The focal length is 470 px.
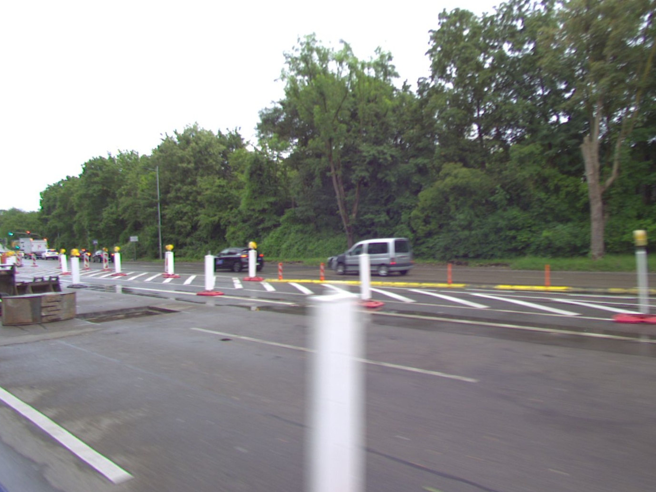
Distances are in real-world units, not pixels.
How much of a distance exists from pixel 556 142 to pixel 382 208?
11.1 metres

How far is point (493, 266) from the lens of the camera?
24.4 meters

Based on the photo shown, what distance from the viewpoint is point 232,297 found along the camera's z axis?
50.5 ft

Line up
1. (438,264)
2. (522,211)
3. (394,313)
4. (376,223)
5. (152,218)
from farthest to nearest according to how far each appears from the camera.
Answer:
(152,218) > (376,223) > (438,264) > (522,211) > (394,313)

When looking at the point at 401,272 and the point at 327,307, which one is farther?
the point at 401,272

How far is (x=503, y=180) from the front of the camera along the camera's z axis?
27.6 m

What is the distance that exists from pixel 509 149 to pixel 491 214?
4010 millimetres

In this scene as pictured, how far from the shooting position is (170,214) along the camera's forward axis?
50.8 m

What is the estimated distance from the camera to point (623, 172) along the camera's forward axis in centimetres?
2152

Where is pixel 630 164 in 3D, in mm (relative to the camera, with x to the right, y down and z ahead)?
(14221, -3701, 21360)

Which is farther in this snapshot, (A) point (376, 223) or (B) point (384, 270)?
(A) point (376, 223)

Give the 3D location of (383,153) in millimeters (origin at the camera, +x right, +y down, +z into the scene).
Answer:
(3389, -5520, 28713)

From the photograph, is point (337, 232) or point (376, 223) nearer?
point (376, 223)

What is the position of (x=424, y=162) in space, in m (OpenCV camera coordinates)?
(5.98, -4.99, 29.00)

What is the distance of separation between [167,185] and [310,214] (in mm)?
23922

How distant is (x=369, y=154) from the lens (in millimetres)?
28976

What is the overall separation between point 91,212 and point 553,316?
261ft

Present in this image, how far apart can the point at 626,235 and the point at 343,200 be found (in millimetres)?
17242

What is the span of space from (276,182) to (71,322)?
117ft

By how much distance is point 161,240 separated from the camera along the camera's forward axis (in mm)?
54449

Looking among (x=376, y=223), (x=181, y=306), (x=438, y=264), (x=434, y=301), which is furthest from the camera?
(x=376, y=223)

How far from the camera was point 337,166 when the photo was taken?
108 feet

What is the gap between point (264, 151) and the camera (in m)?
45.0
